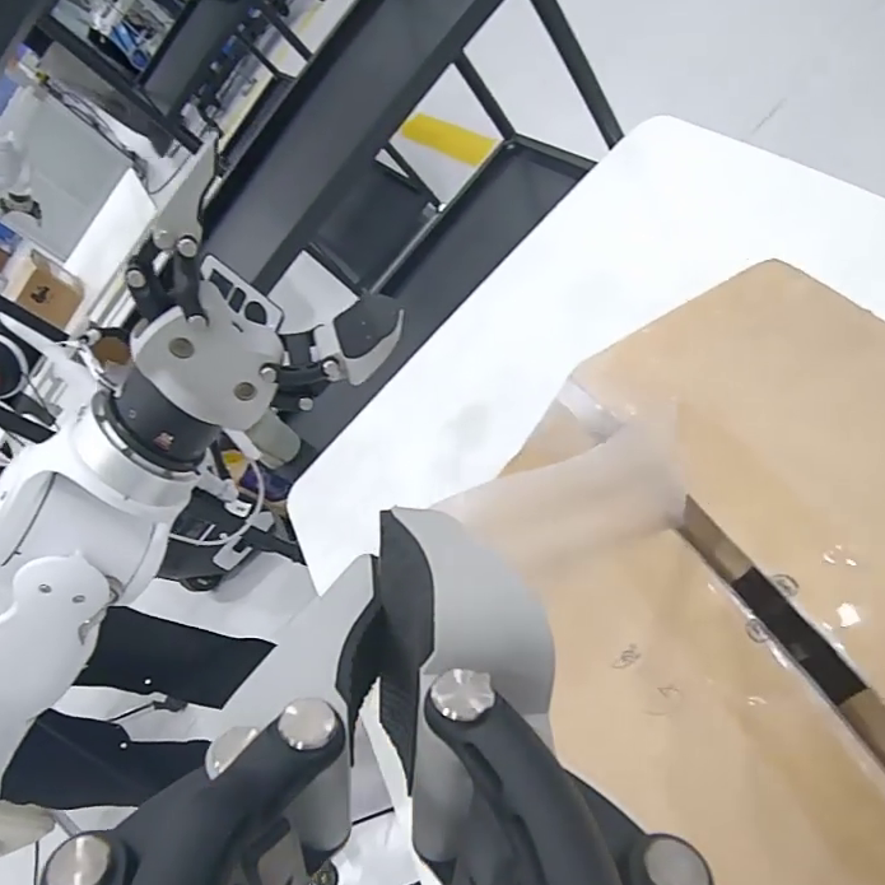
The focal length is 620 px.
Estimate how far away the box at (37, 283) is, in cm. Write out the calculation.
True size ≈ 19.0 cm
Edge pixels: (14, 268), (77, 310)
Apparent size = √((77 - 14)² + (310 - 268)²) = 76 px
Depth = focal length × true size / apparent size = 620 × 19.0 / 76 = 155.0 cm
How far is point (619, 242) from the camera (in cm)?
56.8
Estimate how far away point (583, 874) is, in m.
0.061
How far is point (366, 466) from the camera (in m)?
0.683
